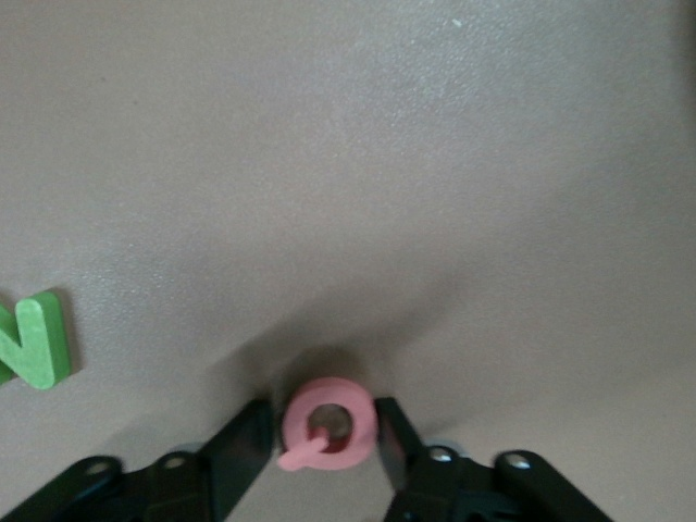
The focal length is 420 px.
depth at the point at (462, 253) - 144 millimeters.
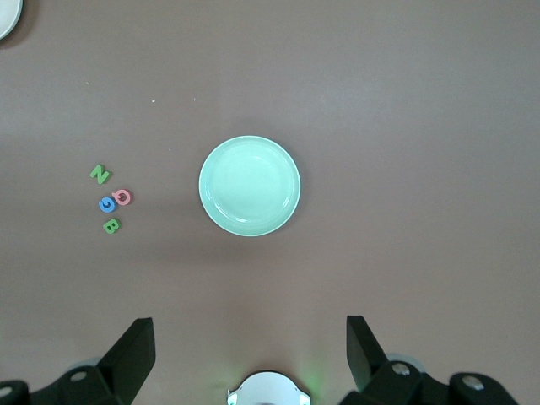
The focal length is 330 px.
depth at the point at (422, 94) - 619 millimeters.
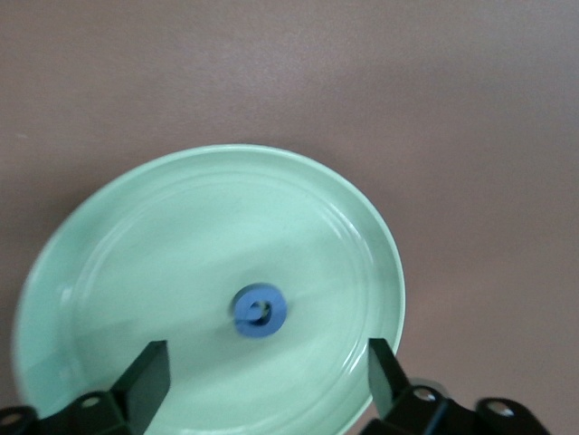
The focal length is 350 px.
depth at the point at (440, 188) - 229 millimeters.
